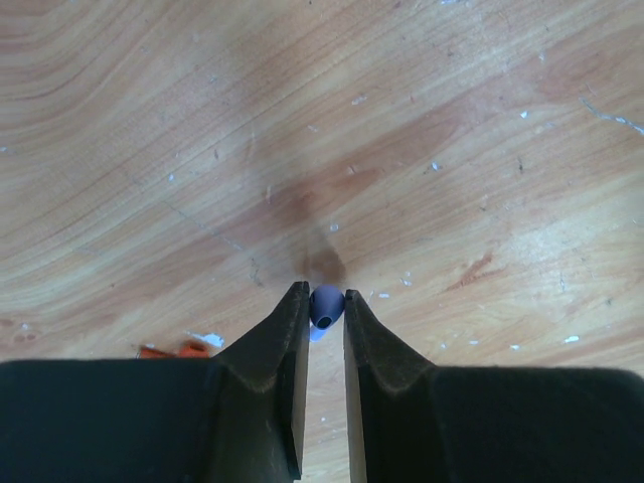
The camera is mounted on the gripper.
What distance separates the surface at (65, 172) from the surface at (514, 228)? Give it in centimeters. Answer in JSON. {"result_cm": 15.3}
What depth does the camera see the surface at (514, 228) at? Give it in centimeters. Answer in JSON. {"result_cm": 14.2}
Can you tell me whether the surface at (535, 253) or the surface at (337, 17) is closer to the camera? Answer in JSON. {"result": "surface at (337, 17)"}
From this vantage point, how far off is the surface at (602, 110)? Give it in centimeters. Answer in JSON. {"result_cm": 11.6}
So how far away from us is the surface at (338, 114) in this picture? Give it in centimeters. Answer in JSON. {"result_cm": 11.5}
If I'm looking through this camera, how far away is the surface at (65, 172)? Give it in centimeters. Answer in JSON. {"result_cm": 12.4}
Distance from camera to the surface at (530, 55): does it exceed 20 centimeters? Answer in JSON. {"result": false}
How far does the surface at (602, 110) sit from the surface at (530, 55)? Give it in centimeters. Answer in JSON. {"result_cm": 3.0}
